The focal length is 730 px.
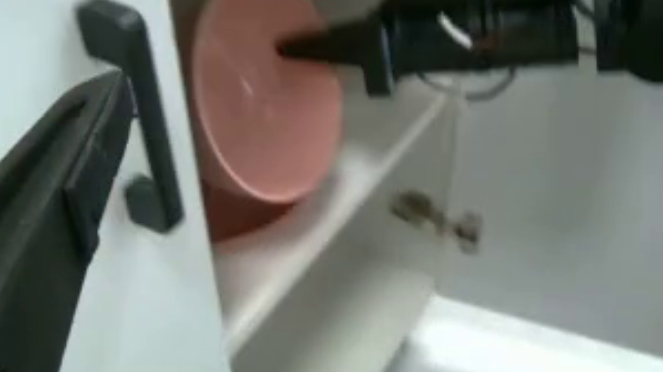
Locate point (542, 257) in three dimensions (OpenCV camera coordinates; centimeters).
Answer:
(22.7, 7.7, 77.2)

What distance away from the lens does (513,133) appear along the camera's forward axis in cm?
69.0

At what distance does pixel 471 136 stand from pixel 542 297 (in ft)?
0.730

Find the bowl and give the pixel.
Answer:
[258, 94]

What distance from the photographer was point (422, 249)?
0.825 meters

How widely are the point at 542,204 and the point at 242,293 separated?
370 millimetres

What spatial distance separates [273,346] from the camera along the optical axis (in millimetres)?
778

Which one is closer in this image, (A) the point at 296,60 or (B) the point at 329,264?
(A) the point at 296,60

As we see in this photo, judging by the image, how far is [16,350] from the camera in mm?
88

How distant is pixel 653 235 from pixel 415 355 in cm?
34.1

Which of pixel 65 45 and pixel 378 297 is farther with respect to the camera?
pixel 378 297

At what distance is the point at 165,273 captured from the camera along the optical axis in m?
0.317

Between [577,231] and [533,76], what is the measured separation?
0.607ft

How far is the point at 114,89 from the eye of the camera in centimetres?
12.2

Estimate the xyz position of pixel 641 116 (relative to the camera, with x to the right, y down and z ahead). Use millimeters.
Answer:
(279, -63, 633)

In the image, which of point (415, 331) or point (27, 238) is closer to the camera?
point (27, 238)

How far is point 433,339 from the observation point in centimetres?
93.7

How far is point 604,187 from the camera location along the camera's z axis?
691 mm
